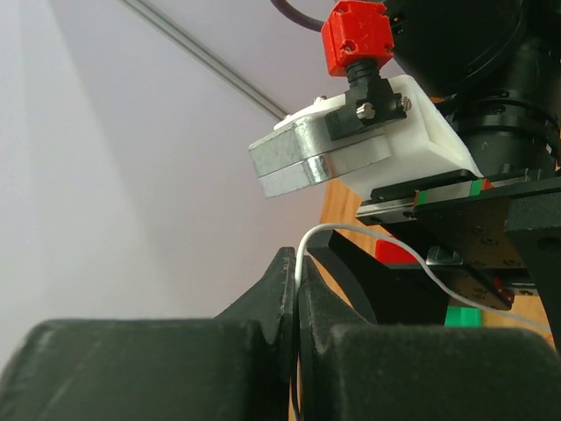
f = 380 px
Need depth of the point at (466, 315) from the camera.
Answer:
56.0 cm.
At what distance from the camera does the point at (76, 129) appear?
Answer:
74.2 cm.
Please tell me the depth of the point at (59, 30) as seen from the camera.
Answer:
77.6 cm.
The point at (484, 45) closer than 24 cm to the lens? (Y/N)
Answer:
Y.
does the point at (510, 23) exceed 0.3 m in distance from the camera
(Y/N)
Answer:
N.
